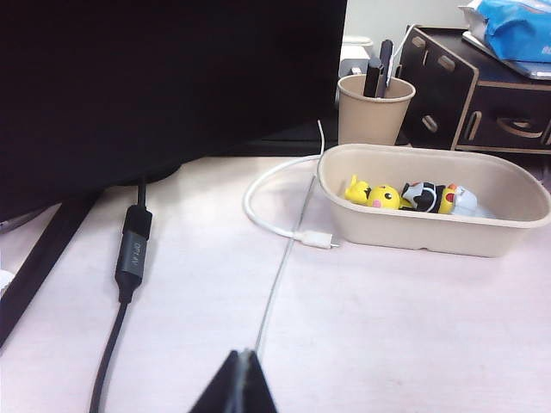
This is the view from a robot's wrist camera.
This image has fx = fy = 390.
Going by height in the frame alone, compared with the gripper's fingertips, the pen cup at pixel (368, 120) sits higher.
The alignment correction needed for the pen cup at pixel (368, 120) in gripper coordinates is 9 cm to the right and 3 cm down.
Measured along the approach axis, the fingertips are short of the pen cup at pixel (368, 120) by 31 cm.
